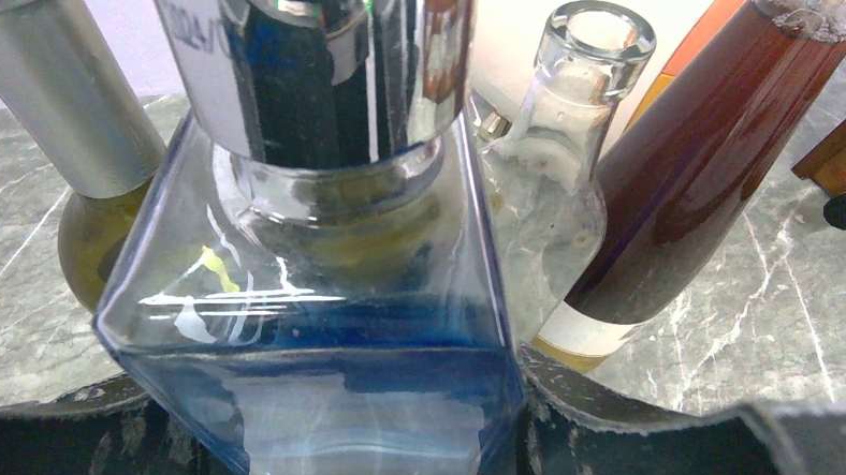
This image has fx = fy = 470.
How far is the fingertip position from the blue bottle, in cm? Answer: 7.9
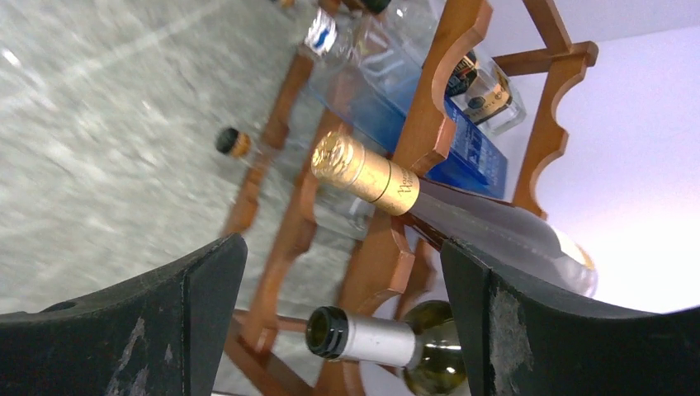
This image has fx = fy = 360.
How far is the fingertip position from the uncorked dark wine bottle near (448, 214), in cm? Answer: 11.5
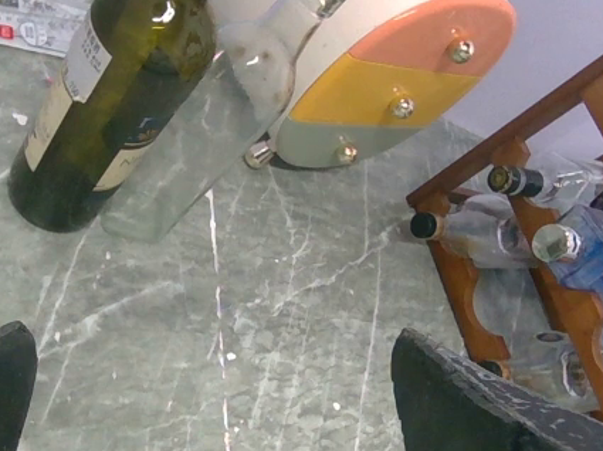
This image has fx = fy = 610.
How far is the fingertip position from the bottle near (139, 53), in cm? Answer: 22.7
